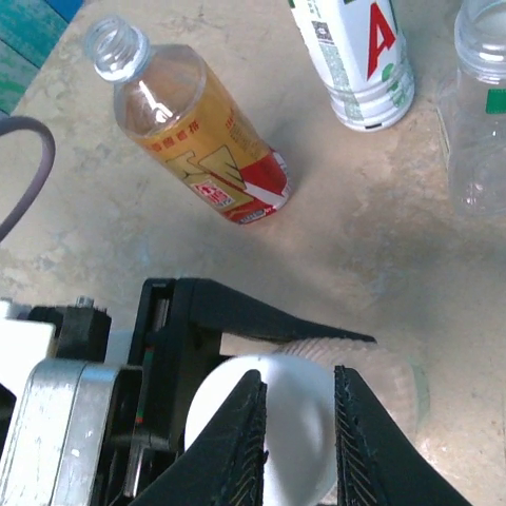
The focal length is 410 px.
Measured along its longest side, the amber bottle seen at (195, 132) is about 18 cm.
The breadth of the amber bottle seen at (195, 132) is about 6 cm.
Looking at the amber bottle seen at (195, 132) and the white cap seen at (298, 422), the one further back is the amber bottle.
